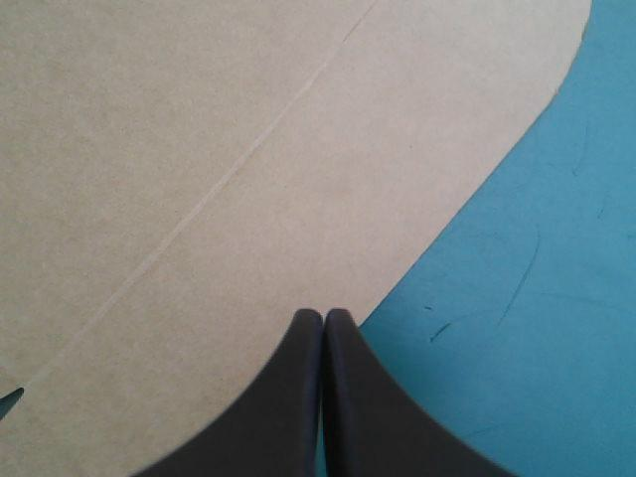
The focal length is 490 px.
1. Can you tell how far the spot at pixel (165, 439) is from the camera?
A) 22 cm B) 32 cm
A) 22 cm
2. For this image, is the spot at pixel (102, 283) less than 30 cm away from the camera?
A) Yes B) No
A) Yes
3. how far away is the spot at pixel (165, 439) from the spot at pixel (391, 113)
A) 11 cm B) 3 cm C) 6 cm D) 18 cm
D) 18 cm
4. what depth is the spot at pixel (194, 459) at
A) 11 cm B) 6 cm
B) 6 cm
